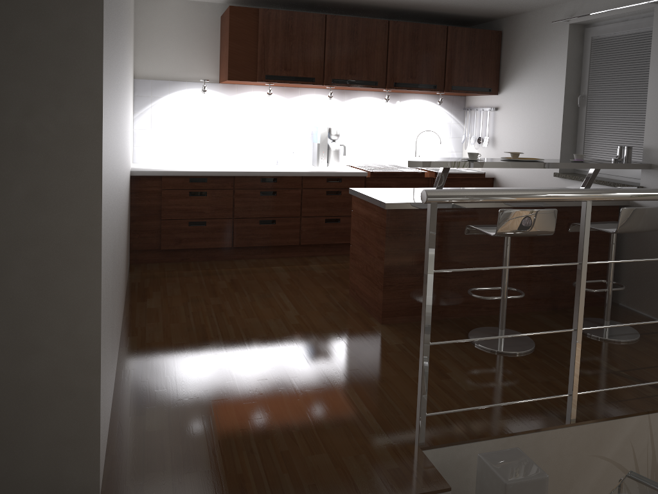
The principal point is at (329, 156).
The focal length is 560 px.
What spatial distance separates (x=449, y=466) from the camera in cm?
233

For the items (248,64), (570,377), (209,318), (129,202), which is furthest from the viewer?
(248,64)

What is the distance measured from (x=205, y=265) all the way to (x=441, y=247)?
2.15 meters

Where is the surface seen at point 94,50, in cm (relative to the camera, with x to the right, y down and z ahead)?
(-74, -34, 179)

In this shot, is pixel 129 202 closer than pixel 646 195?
No

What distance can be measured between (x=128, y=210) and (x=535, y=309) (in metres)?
3.13

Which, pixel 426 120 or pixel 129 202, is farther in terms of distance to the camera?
pixel 426 120

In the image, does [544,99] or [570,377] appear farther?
[544,99]

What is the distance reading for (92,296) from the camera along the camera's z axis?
1.85 meters

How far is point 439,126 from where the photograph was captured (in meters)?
6.21

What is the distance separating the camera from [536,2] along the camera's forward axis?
4.83m

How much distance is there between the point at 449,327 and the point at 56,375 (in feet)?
8.07

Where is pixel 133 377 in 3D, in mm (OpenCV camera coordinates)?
(-963, 1087, 2778)

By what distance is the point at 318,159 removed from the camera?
18.3 feet

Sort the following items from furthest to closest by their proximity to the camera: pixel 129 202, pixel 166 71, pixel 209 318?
1. pixel 166 71
2. pixel 129 202
3. pixel 209 318

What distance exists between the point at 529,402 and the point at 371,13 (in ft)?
13.0

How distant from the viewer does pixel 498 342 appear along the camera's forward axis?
333 centimetres

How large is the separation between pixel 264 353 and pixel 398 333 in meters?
0.86

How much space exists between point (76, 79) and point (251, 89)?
379cm

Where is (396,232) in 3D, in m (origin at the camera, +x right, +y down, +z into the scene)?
(0.43, 0.48, 3.58)

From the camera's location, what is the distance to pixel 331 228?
525cm

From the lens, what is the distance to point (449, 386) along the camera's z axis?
2811mm

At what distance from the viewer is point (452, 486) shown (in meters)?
2.34
